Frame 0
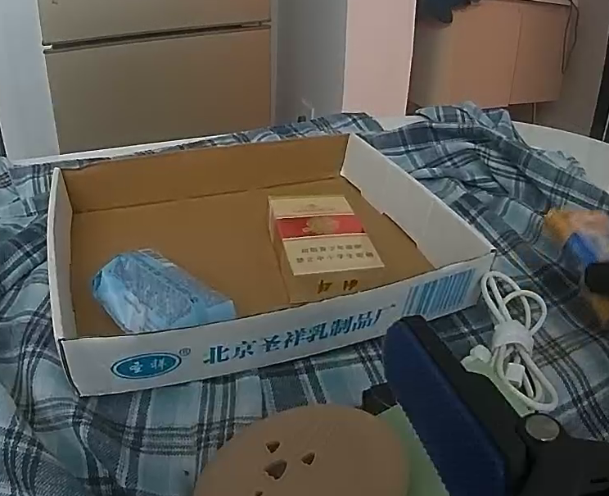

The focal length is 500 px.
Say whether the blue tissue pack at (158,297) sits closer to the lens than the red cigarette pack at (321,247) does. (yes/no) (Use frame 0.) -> yes
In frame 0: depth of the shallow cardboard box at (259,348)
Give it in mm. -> approx. 239 millimetres
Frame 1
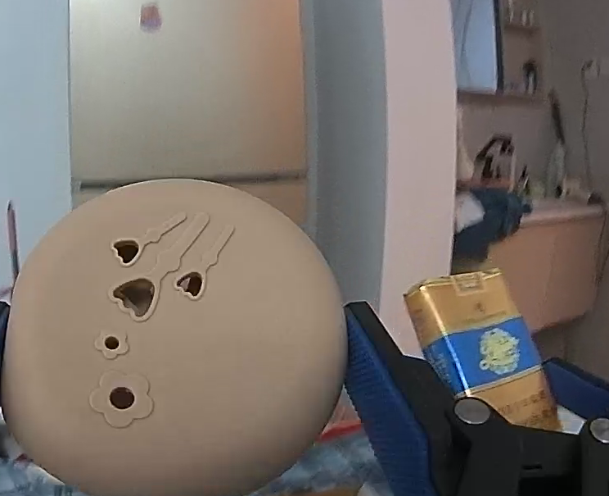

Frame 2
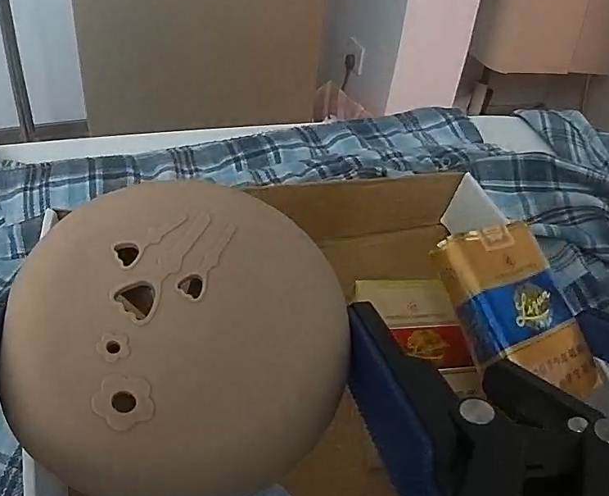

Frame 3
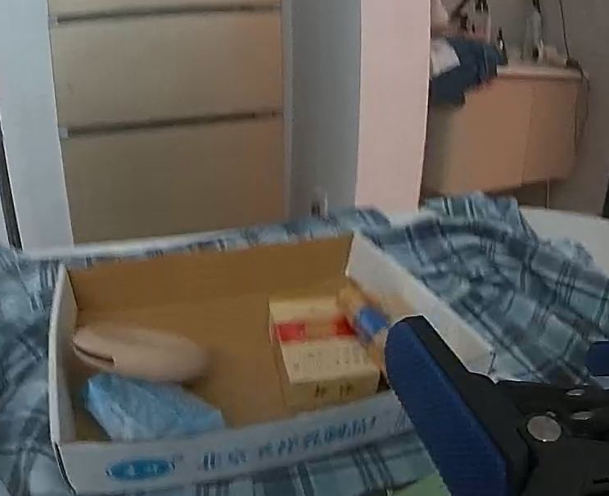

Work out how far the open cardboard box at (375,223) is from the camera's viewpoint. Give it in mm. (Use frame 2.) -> approx. 298 millimetres
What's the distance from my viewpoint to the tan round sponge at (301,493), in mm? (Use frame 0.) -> approx. 168 millimetres
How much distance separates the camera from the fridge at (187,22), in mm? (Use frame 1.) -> approx. 966 millimetres
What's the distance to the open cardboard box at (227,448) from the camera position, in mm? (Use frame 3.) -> approx. 223 millimetres
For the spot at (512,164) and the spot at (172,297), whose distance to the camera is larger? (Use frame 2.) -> the spot at (512,164)
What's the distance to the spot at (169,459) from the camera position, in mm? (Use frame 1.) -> approx. 90 millimetres
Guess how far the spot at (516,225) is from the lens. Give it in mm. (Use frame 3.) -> approx. 494 millimetres
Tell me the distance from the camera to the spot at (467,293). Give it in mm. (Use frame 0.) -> approx. 291 millimetres
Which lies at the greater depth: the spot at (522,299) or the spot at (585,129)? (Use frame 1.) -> the spot at (585,129)
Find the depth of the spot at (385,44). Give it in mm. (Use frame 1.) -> approx. 1233 millimetres
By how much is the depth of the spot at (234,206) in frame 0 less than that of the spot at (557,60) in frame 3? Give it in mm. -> 1371 millimetres
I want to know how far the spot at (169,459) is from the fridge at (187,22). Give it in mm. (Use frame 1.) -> approx. 1039 millimetres
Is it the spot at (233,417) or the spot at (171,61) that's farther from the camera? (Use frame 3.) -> the spot at (171,61)
